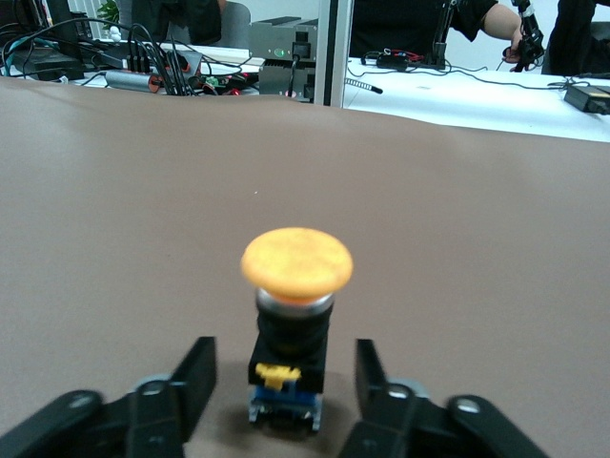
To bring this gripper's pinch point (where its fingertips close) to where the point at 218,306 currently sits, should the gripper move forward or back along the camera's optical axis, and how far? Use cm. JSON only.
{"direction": "forward", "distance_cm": 4.5}

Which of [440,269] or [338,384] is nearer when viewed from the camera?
[338,384]

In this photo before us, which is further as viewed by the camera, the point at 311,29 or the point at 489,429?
the point at 311,29

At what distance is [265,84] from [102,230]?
45.9 cm

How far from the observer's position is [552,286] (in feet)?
0.777

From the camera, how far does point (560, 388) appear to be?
174 mm

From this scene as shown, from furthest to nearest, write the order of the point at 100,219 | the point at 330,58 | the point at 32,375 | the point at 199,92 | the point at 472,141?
the point at 199,92 → the point at 330,58 → the point at 472,141 → the point at 100,219 → the point at 32,375

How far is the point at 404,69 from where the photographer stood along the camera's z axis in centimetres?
101.3

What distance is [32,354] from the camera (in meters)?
0.177

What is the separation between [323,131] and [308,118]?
0.057 metres

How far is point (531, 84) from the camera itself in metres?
0.910

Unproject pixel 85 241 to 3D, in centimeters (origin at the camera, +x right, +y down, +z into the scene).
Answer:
(-15.6, 0.6, 25.8)

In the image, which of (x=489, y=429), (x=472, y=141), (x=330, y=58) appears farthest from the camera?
(x=330, y=58)

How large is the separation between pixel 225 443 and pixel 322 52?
53.0cm

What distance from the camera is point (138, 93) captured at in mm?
615

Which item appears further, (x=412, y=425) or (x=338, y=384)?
(x=338, y=384)

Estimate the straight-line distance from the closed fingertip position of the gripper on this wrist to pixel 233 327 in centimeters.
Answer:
4.6

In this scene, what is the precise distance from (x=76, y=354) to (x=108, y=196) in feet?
0.569

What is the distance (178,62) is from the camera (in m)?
0.687

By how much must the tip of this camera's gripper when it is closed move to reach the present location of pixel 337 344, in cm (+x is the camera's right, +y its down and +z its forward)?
(2.6, -0.5, 2.6)

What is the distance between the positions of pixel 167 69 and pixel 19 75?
11.94 inches

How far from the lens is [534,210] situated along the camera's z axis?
12.73 inches

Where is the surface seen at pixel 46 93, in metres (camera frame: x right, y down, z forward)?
(-0.422, -0.224, 0.591)

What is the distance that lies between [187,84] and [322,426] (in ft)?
2.089

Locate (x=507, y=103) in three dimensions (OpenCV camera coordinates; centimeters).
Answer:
(39.5, -25.7, 72.6)

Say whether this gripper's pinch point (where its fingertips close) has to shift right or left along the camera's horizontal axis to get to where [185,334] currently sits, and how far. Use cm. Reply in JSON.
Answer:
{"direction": "left", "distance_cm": 5.4}

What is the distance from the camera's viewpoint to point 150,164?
374 millimetres
